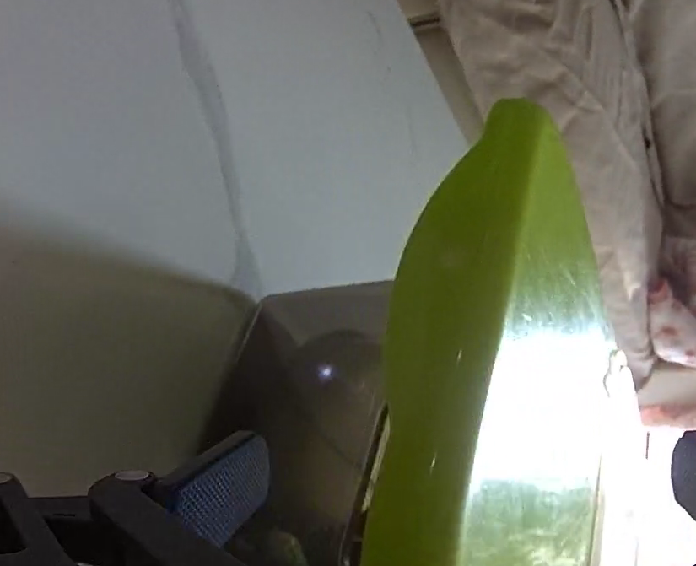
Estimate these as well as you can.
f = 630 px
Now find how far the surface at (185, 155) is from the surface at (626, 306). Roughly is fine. 119 cm
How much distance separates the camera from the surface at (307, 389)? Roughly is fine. 27 cm
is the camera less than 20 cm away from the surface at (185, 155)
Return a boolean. false
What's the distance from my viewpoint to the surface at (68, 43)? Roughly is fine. 22 cm
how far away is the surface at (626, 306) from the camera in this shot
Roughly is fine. 125 cm
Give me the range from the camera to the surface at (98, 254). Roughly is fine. 23 cm
